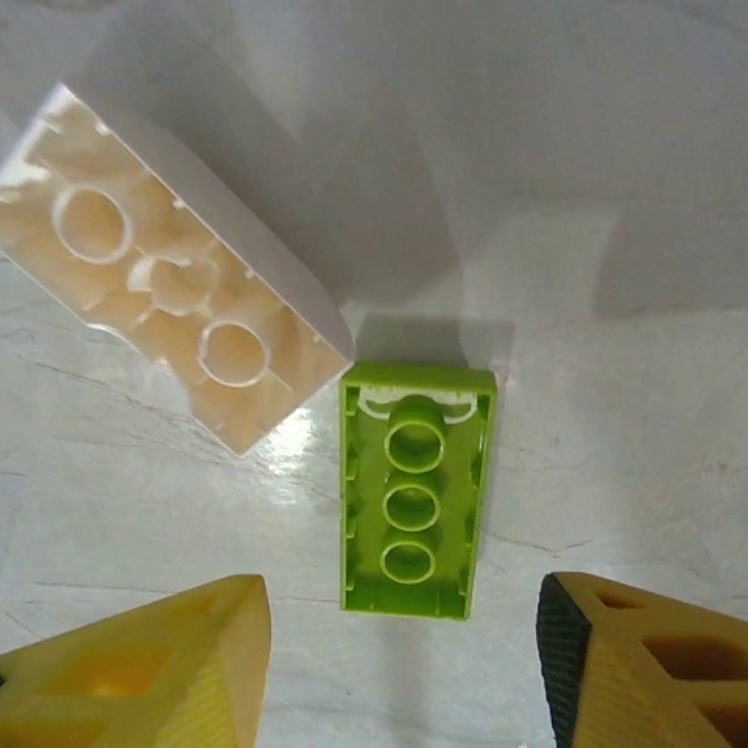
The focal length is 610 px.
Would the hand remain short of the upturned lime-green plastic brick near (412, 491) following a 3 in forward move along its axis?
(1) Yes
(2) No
2
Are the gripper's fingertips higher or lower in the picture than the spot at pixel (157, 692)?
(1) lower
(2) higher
2
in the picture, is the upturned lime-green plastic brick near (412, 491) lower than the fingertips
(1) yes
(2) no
2
